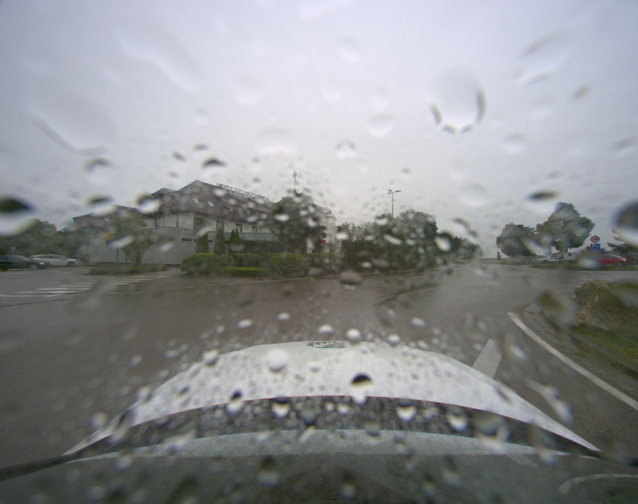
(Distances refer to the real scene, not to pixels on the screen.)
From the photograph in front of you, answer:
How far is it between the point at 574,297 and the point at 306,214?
722 inches

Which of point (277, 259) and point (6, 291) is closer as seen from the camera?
point (6, 291)

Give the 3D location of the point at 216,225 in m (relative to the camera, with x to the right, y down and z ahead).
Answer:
(-14.58, -3.40, 32.48)

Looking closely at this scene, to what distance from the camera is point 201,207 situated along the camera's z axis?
30.9 meters

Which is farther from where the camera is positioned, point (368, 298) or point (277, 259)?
point (277, 259)

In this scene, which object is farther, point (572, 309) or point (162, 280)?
point (162, 280)

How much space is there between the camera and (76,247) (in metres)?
35.9

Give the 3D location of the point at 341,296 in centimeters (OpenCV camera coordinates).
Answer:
(62, 153, 805)

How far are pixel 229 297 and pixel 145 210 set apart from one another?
2906 cm

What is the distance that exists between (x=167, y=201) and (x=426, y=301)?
34.6m

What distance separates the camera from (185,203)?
29.4 metres

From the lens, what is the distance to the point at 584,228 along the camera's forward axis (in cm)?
2191

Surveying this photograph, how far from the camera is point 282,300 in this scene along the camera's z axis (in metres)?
7.32

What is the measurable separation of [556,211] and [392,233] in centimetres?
1568

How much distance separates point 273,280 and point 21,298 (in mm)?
9319

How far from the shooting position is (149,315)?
573cm

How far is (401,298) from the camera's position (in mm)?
7623

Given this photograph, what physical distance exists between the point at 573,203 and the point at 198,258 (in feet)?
112

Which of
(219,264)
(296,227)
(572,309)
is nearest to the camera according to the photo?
(572,309)

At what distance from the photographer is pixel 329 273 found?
744 inches

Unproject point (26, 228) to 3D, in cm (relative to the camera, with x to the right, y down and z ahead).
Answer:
(-9823, -735, 7900)

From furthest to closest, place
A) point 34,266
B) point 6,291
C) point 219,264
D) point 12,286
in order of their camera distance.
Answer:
1. point 34,266
2. point 219,264
3. point 12,286
4. point 6,291

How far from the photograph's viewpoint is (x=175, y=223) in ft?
93.4
